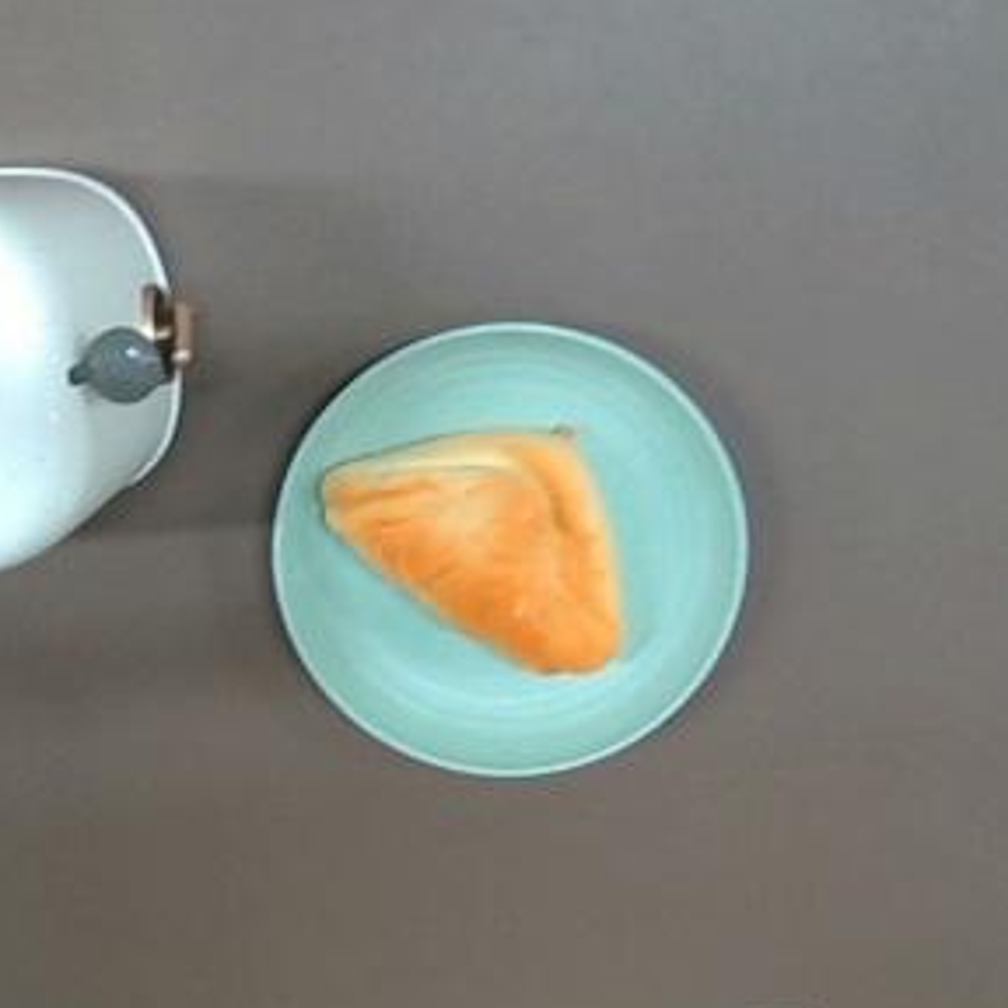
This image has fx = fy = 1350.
**Question:** The green plate less wide than 100 millimetres?
**Answer:** No

